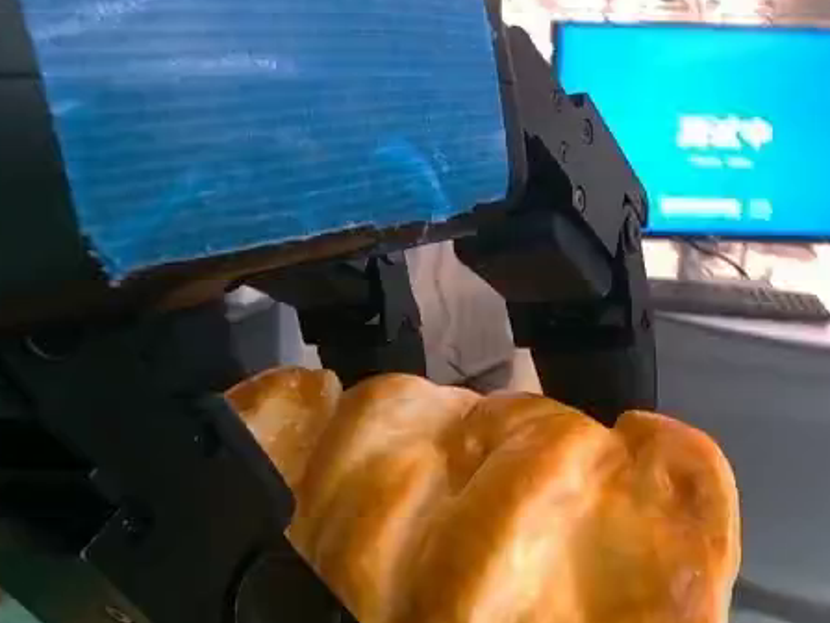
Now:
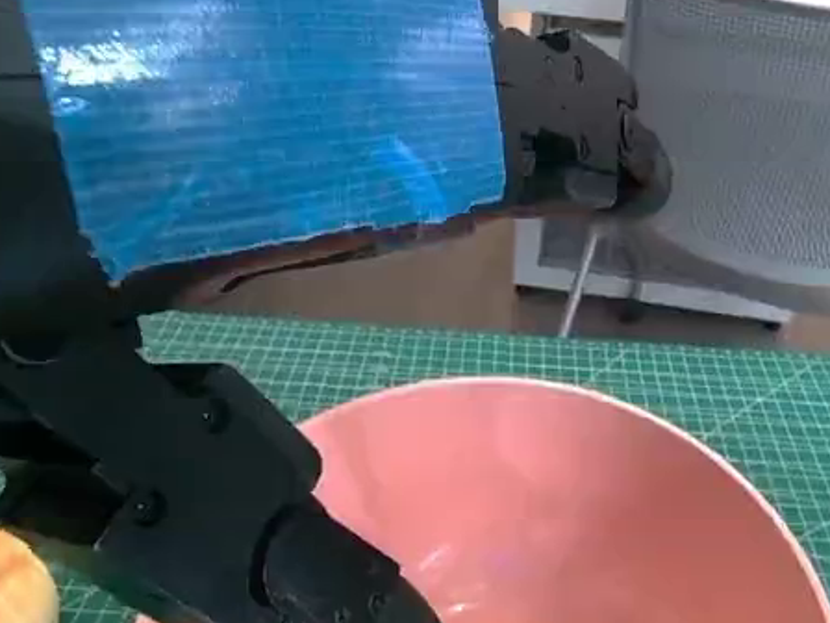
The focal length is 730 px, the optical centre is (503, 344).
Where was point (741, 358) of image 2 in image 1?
out of view
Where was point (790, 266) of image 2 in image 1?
[814, 582]
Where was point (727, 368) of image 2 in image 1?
out of view
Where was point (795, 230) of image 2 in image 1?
[815, 546]
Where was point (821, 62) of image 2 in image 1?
[818, 388]
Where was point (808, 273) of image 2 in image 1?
out of view
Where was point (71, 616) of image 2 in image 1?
out of view
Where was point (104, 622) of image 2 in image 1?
out of view
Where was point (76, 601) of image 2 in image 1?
out of view
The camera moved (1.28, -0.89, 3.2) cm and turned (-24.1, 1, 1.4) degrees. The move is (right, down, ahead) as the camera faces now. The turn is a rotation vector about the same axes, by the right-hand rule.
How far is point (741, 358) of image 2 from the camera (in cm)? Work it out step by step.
Match in image 1: out of view, so can't triangulate
Depth by eye ≈ 47.1 cm
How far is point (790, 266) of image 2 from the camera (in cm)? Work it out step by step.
Match in image 1: (814, 582)
Lens distortion: small
Without the rotation = (814, 582) rotated by (24.1, -1, -1.4) degrees = (788, 259)
Shift in y = 259 − 266 = -7 px, too small to triangulate
Depth by eye ≈ 104.4 cm
